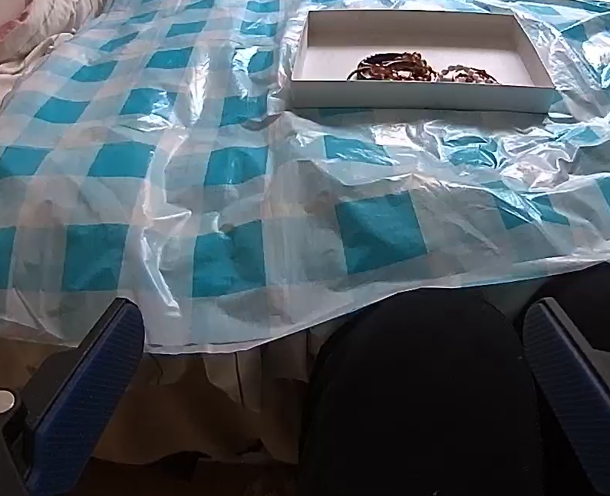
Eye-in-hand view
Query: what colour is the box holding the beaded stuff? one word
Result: White
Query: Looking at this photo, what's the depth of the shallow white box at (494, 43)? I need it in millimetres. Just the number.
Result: 557
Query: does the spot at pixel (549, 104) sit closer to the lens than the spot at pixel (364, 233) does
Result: Nope
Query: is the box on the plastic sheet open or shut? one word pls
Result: Open
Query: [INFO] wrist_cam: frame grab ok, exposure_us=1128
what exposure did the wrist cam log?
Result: The wrist cam logged an exposure of 1128 us.
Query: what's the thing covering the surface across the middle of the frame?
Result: It's a checked plastic sheet.
